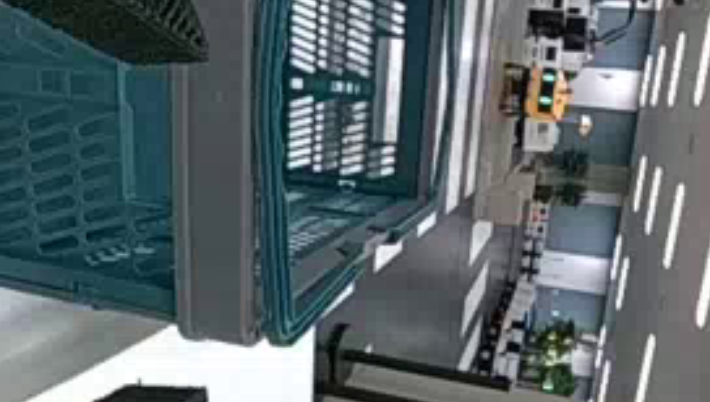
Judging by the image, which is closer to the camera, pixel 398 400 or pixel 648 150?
pixel 398 400

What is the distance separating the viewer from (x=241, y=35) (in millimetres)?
210

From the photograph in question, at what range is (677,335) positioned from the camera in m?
6.433

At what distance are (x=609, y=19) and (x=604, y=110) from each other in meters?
1.753

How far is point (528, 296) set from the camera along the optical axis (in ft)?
36.280

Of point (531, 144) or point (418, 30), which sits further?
point (531, 144)

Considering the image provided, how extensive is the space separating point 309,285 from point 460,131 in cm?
501.7

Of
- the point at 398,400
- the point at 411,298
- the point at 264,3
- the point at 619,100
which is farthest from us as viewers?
the point at 619,100

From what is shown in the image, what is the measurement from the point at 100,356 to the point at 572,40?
9.504 metres

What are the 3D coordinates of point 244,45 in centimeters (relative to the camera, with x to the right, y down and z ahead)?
(-3.9, -5.5, 21.1)

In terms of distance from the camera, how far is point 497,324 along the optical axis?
9.846 meters

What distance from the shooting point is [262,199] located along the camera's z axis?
22.0 cm

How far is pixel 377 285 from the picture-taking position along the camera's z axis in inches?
135.00

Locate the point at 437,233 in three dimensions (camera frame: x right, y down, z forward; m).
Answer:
(0.714, 0.283, 4.821)

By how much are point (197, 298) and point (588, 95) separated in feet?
37.642

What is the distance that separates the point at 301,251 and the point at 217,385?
0.740 ft

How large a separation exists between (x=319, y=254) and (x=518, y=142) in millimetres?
8982

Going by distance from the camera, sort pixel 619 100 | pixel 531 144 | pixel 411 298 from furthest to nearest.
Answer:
pixel 619 100 > pixel 531 144 > pixel 411 298

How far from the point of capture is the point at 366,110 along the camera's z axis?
20.29 inches

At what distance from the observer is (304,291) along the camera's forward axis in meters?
0.275

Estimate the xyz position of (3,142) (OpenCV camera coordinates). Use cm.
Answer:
(-15.4, -2.6, 26.9)

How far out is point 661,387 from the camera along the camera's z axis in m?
6.713
